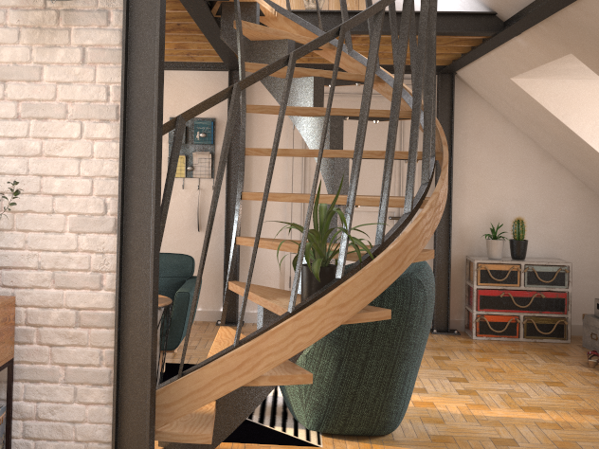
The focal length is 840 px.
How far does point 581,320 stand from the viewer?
26.1 feet

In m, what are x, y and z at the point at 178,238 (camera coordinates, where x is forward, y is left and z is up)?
(7.89, 1.14, -0.13)

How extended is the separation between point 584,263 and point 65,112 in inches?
235

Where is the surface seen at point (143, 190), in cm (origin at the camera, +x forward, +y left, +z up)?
(309, 58, 12)

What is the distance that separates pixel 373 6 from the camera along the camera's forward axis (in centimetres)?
349

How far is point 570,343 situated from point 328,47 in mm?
3854

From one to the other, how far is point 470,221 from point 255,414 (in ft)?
11.6

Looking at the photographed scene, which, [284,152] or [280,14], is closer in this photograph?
[284,152]

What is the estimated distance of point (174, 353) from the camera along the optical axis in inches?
258

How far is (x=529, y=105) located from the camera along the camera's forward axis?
684cm

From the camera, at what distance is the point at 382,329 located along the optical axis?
14.9 ft

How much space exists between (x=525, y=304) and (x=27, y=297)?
5334 millimetres

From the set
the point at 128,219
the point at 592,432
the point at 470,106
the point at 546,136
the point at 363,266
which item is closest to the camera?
the point at 128,219

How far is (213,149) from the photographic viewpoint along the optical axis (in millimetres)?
7825

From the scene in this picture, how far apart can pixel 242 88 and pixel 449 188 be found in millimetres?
4764

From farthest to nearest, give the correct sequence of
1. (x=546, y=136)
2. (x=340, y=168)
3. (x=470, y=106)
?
(x=470, y=106) → (x=546, y=136) → (x=340, y=168)

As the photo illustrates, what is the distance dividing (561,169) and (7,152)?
5895 millimetres

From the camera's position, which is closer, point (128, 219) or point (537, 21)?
point (128, 219)

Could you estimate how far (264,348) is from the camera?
10.9 feet

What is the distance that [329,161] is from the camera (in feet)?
14.8

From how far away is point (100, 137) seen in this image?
3115mm

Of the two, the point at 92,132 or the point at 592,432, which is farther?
the point at 592,432

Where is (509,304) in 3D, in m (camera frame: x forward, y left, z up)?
(7.56, -1.81, -0.68)
